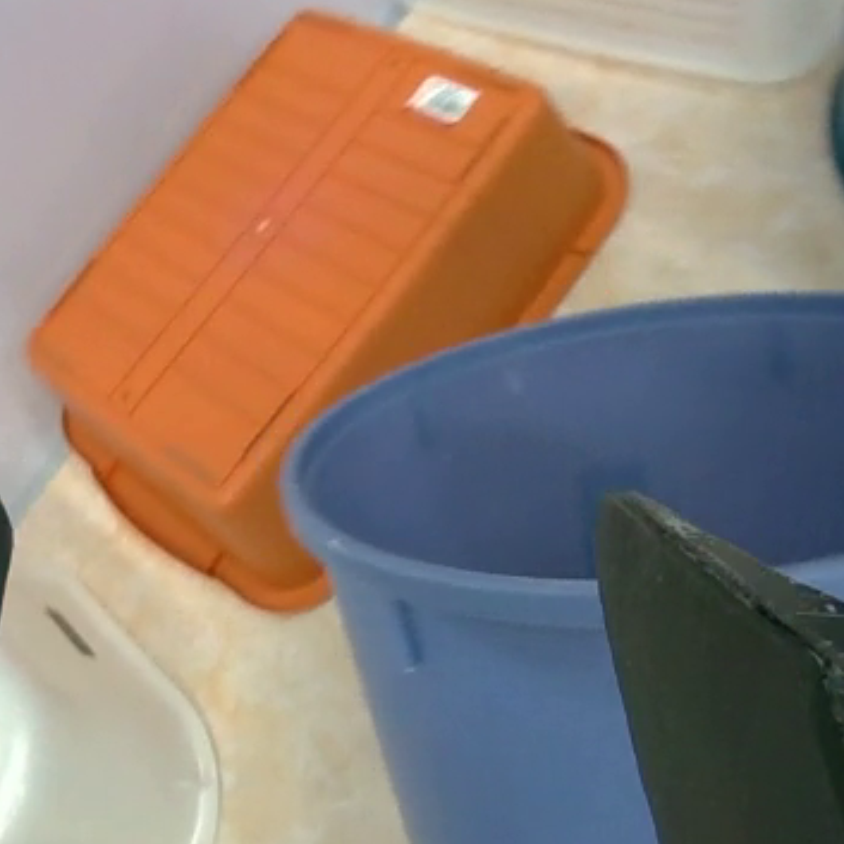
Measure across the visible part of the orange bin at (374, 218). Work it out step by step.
Actual size ≈ 37.6 cm
Edges: (134, 522), (491, 69)
Size in the image = √((491 − 134)² + (522 − 69)²) = 577 px
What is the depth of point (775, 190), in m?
0.62
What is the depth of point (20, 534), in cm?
75.4
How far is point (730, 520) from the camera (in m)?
0.36
